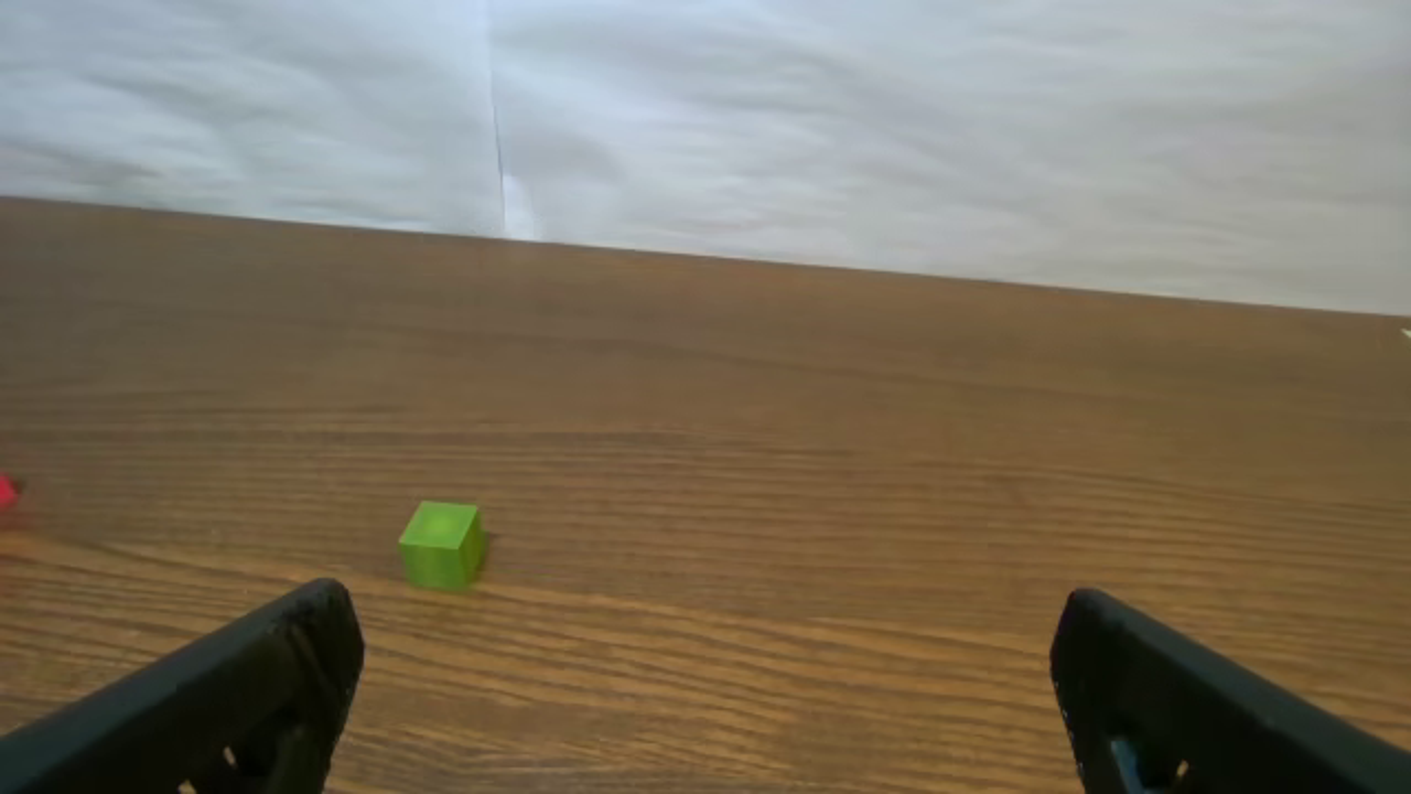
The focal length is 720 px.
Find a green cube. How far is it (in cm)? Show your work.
Position in the image: (444, 539)
Endpoints: (437, 588), (446, 505)
Apparent span = sqrt((446 - 437)^2 + (588 - 505)^2) = 83 px
True span: about 3.6 cm
Depth = focal length * true span / apparent span = 720 * 3.6 / 83 = 31.2 cm
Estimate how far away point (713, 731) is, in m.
0.266
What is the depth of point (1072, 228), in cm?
59.2
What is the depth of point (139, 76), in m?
0.592
